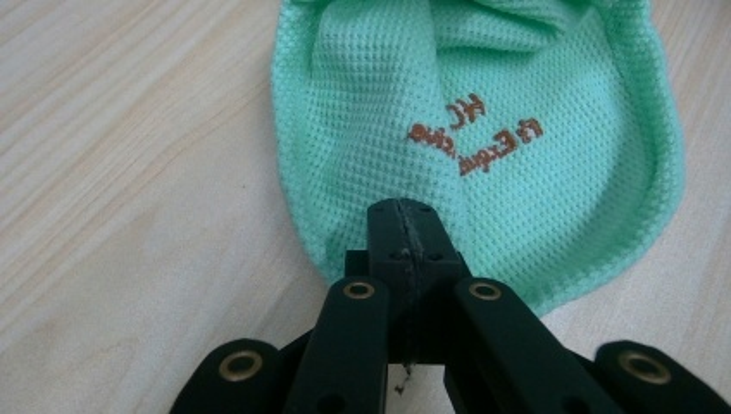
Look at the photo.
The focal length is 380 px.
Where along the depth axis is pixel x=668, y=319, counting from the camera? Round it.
about 11 centimetres
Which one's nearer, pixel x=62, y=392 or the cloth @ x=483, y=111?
pixel x=62, y=392
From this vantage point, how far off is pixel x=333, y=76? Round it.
about 11 centimetres
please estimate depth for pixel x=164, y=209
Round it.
about 12 centimetres
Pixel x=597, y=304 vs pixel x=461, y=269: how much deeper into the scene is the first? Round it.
about 4 centimetres
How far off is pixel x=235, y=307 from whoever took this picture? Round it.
about 11 centimetres
